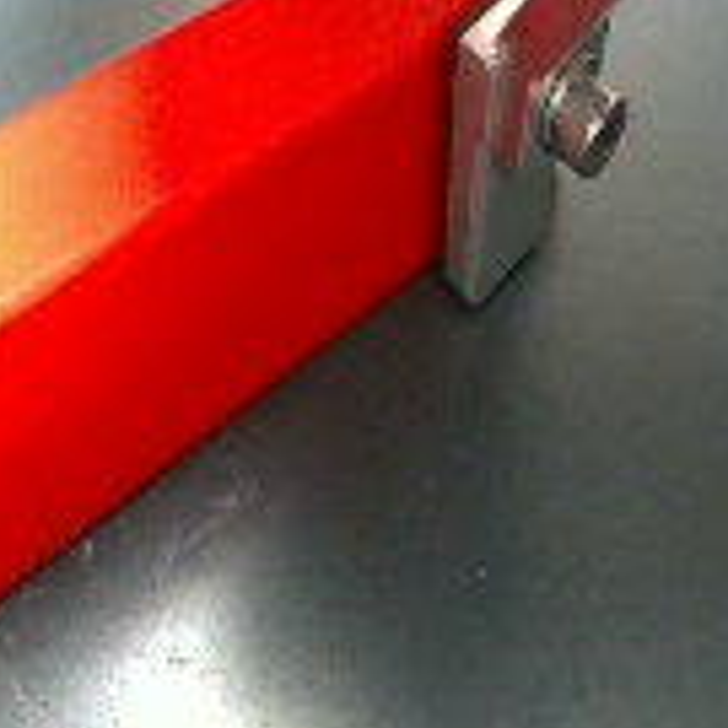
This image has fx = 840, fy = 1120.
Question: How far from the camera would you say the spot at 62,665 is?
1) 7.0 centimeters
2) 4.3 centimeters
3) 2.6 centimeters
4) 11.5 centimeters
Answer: 4) 11.5 centimeters

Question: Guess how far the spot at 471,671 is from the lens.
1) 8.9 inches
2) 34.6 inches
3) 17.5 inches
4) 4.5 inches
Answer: 4) 4.5 inches

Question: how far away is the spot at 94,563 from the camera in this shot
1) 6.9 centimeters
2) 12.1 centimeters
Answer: 2) 12.1 centimeters

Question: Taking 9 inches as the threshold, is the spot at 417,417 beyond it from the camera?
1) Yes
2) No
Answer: 2) No

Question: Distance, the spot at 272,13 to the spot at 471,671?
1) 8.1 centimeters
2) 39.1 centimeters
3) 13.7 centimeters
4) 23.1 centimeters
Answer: 1) 8.1 centimeters

